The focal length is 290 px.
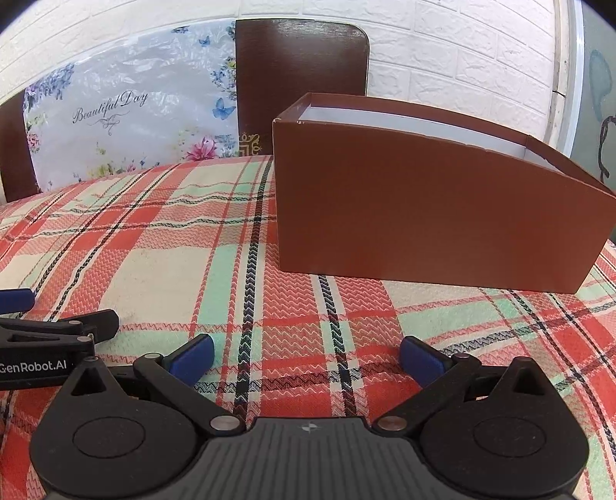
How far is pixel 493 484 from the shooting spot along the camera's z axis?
0.033 meters

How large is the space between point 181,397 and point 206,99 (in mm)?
437

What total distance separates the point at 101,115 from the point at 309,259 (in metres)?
0.461

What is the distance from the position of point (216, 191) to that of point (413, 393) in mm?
271

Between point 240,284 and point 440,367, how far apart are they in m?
0.130

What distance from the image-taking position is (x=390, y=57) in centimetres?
35.8

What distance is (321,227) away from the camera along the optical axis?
166 mm

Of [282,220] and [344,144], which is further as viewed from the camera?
[282,220]

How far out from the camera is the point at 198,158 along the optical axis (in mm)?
410

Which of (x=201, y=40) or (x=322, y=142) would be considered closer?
(x=322, y=142)

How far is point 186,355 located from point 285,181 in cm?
10.0

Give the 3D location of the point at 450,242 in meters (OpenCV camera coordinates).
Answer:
(0.084, -0.018, 0.163)

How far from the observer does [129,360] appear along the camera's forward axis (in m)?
0.124

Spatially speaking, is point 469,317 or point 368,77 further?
point 368,77

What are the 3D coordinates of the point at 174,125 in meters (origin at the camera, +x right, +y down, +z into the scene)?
(-0.218, -0.230, 0.372)

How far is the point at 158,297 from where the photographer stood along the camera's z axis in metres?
0.166

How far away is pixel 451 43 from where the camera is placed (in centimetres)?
35.2

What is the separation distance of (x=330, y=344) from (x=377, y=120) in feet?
0.709

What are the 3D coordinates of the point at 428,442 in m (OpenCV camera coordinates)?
(0.024, 0.035, 0.048)

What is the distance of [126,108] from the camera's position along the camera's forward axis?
33.7cm

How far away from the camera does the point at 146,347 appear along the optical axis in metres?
0.133

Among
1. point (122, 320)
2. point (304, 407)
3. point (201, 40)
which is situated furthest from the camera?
point (201, 40)

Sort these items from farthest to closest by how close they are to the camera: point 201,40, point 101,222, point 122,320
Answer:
point 201,40 > point 101,222 > point 122,320
